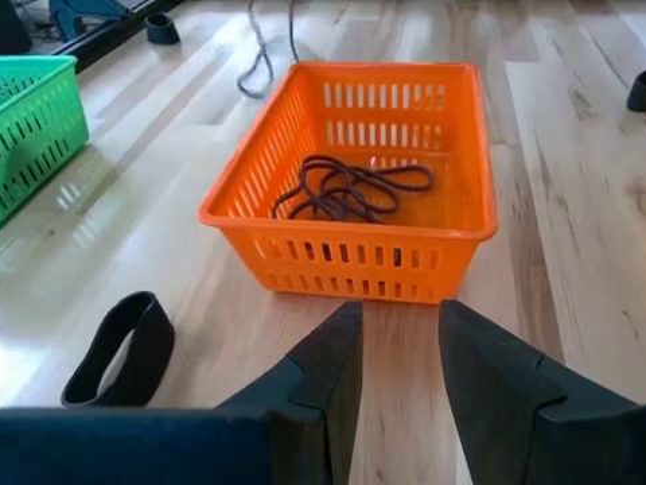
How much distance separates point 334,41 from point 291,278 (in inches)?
13.64

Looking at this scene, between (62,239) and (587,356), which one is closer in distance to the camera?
(587,356)

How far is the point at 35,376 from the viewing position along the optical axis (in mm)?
195

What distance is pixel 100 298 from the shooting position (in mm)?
225

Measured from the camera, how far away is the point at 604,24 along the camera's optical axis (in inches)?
16.68

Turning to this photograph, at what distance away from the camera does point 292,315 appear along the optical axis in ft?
0.664

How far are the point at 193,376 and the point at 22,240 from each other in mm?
152

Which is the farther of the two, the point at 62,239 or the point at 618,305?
the point at 62,239

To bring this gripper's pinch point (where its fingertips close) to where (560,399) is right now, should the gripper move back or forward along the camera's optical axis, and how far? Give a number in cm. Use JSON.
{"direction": "back", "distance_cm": 5.1}

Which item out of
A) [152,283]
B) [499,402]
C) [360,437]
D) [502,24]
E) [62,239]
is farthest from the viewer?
[502,24]

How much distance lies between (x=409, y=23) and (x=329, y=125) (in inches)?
10.50

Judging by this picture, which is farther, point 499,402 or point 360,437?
point 360,437

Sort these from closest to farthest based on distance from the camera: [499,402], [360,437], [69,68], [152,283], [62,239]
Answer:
[499,402] → [360,437] → [152,283] → [62,239] → [69,68]

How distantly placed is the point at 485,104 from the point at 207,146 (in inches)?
8.34

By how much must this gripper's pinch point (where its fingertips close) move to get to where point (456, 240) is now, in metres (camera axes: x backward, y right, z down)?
(-0.041, 0.026, -0.021)

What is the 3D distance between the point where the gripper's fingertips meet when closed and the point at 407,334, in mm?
83

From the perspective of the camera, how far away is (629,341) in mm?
170

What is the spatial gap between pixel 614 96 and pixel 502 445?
0.353 metres

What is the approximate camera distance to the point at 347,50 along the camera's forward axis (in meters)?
0.435

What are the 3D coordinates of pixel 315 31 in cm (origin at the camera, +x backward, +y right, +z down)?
(-48.3, -0.7, -23.2)

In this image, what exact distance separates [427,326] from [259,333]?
2.95 inches

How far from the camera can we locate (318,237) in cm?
16.5

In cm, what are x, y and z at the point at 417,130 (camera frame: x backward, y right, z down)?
(-27.4, 6.1, -7.2)

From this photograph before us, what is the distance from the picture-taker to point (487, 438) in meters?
0.072

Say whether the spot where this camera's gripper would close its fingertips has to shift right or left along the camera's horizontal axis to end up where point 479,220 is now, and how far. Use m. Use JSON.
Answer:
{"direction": "right", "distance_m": 0.038}

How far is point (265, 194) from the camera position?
0.220 meters

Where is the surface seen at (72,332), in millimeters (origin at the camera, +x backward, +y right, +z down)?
(-211, -115, 41)
